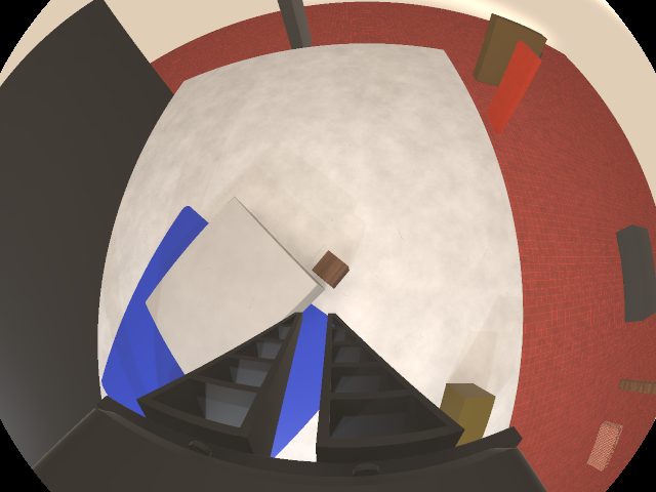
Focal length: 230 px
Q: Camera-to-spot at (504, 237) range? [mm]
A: Approximately 318 mm
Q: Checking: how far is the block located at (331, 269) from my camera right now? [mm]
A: Approximately 309 mm
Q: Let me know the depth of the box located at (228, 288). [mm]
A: Approximately 290 mm
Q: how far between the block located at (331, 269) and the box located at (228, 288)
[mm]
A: Approximately 144 mm
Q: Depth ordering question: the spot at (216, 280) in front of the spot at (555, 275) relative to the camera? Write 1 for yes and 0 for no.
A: 1
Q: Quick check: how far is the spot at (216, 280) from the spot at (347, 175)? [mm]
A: Approximately 271 mm
